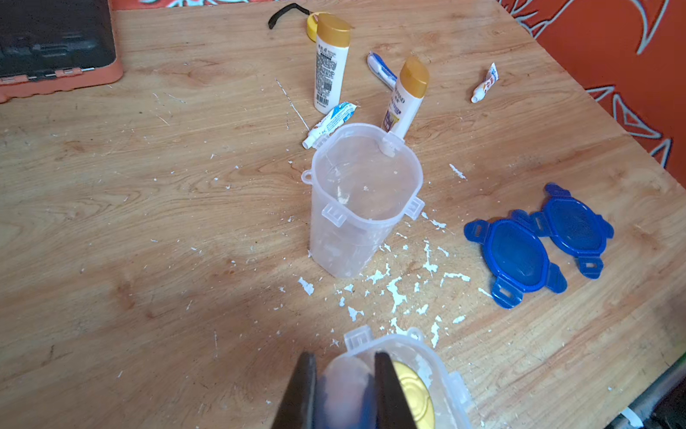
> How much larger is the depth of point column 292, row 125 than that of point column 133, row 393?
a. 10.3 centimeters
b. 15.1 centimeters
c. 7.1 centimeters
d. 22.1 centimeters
b
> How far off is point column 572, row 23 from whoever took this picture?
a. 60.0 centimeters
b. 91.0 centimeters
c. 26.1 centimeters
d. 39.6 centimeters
a
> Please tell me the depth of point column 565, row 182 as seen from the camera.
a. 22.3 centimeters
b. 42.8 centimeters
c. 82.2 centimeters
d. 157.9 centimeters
b
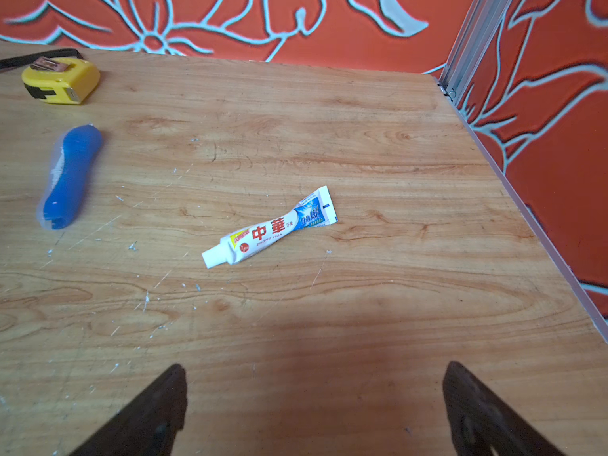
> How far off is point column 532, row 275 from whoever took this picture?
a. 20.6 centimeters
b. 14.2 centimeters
a
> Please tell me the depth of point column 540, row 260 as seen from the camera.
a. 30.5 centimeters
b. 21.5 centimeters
b
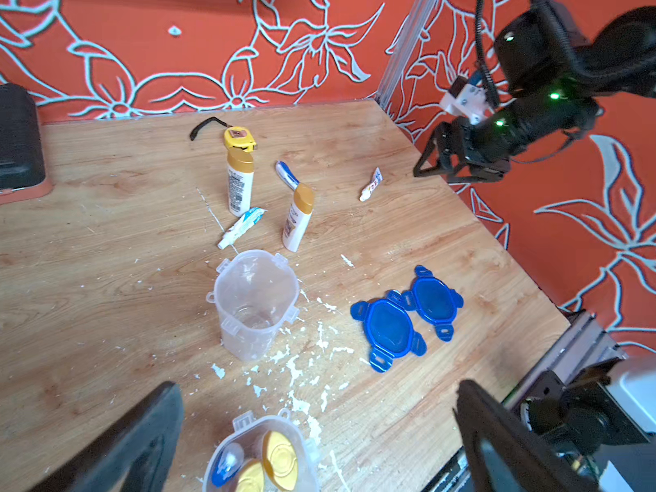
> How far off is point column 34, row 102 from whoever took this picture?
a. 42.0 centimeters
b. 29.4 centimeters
a
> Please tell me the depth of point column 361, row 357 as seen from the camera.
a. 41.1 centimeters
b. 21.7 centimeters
a
